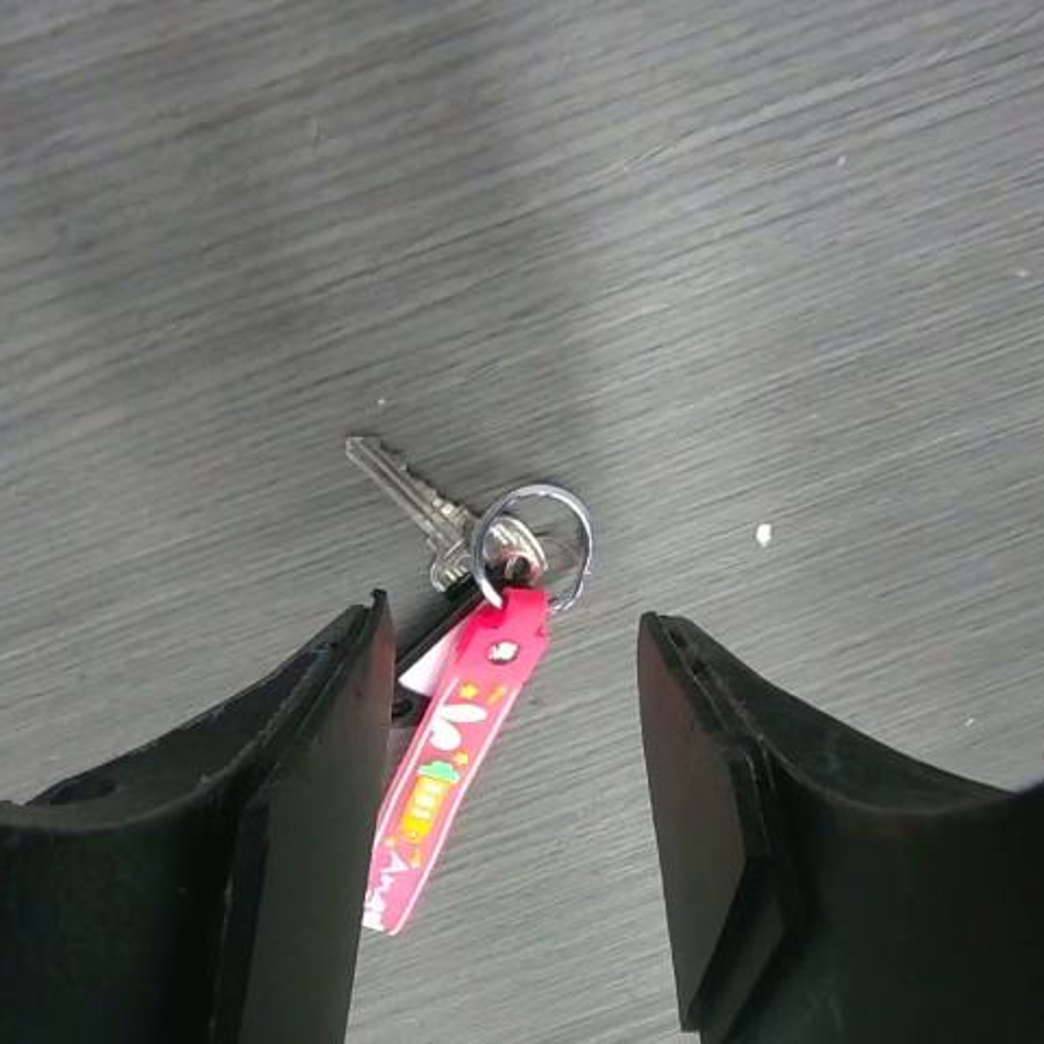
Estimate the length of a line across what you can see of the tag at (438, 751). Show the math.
Real span ≈ 1.8 cm
Endpoints: (413, 739), (478, 771)
Span in the image = √((478 − 413)² + (771 − 739)²) = 72 px
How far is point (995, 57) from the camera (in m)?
0.17
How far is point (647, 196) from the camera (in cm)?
17.0
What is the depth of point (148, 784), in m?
0.07
